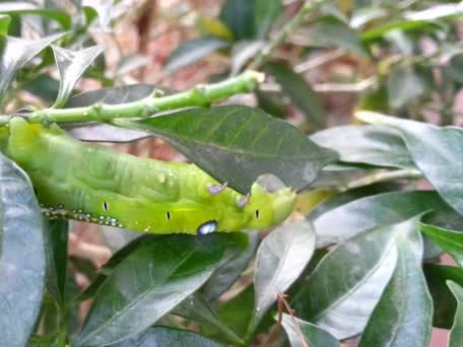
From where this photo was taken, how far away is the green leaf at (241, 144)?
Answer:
The camera is 23.3 cm from the green leaf at (241, 144).
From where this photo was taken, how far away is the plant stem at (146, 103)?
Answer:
The camera is 21.3 cm from the plant stem at (146, 103).
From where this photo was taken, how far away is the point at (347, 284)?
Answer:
The camera is 24.9 cm from the point at (347, 284).
